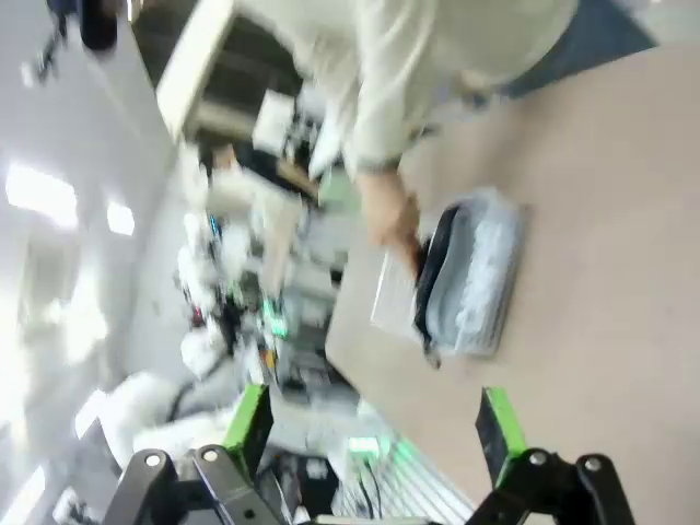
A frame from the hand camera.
Prompt: What's the difference between how far the point at x=57, y=103 is and how far the point at x=450, y=57 is from the camera?
A. 50.1 in B. 27.0 in
Response: A.

Prompt: Depth-wise, the point at x=236, y=20 or the point at x=350, y=190: which comes first?
A. the point at x=350, y=190 B. the point at x=236, y=20
Response: A.

Prompt: Quick one: the point at x=137, y=496 nearer the lens than the point at x=471, y=149?
A. No B. Yes
Response: B.

Prompt: How far away from the viewer does the point at x=194, y=41 sit?
A. 167.8 in B. 359.8 in
Response: A.

Prompt: If you measured straight from the point at x=236, y=20 to the point at x=57, y=103 with a ruler, what would you get?
A. 76.3 in B. 41.7 in C. 22.8 in D. 139.7 in
Response: D.

Prompt: Give me the direct distance from the point at x=194, y=41 to the point at x=471, y=149.
A. 95.1 in B. 199.2 in C. 45.4 in
Response: B.

